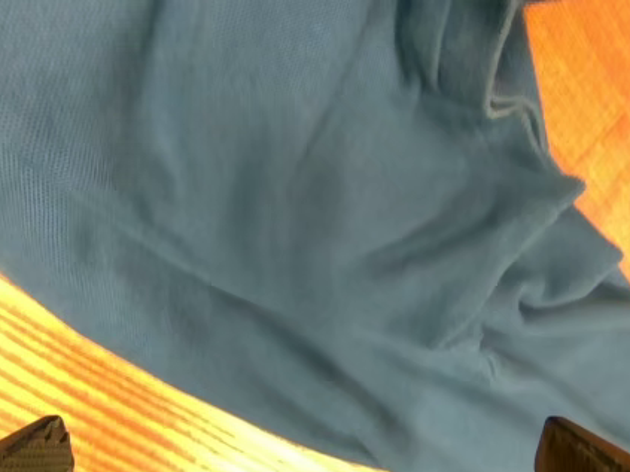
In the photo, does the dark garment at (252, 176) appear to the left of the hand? Yes
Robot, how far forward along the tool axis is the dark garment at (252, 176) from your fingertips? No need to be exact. 12 centimetres
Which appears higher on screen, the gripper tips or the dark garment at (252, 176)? The dark garment at (252, 176)
